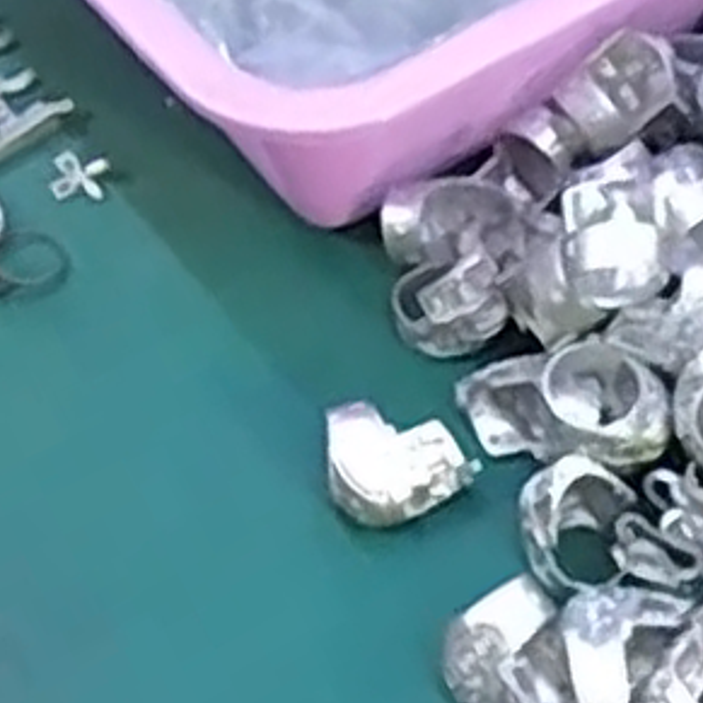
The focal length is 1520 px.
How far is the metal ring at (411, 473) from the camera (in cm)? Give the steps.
Opposite edges: (325, 465), (479, 465)
Actual size ≈ 3.6 cm
Size in the image = 479 - 325 = 154 px
Depth = focal length × actual size / size in the image = 1520 × 3.6 / 154 = 35.5 cm
